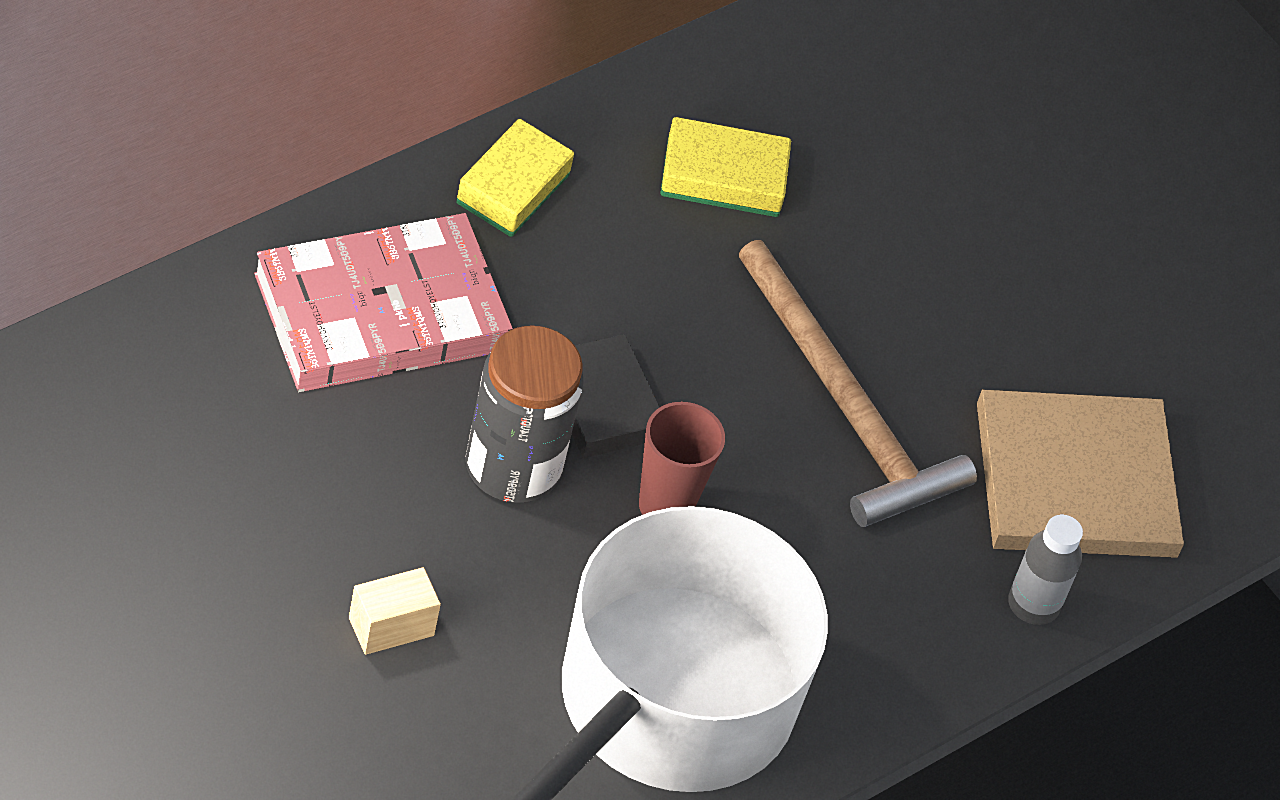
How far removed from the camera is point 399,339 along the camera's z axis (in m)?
3.526

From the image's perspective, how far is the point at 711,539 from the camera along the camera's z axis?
3396mm

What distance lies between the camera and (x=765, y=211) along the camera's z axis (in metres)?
3.699

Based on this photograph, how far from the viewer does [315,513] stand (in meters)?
3.447

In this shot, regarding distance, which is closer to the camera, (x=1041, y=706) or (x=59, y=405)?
(x=59, y=405)

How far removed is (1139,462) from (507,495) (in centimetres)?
54.7

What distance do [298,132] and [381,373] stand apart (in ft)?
3.179

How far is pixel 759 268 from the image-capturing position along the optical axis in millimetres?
3639

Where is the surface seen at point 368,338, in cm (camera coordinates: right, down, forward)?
(-22.8, -5.2, 352.1)

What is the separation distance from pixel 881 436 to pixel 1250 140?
533mm

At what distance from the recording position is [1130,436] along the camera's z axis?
3.593m

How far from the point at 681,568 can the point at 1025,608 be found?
0.957 feet

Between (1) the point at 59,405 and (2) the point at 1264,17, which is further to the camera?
(2) the point at 1264,17

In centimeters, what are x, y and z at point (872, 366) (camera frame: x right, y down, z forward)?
(20.1, -2.9, 362.3)

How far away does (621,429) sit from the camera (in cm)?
351.4

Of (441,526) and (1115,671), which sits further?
(1115,671)

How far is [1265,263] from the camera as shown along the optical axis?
3.759 m

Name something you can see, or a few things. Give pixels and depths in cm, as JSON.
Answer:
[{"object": "pot", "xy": [687, 652], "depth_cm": 341.7}, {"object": "cup", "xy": [678, 455], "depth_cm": 348.6}]
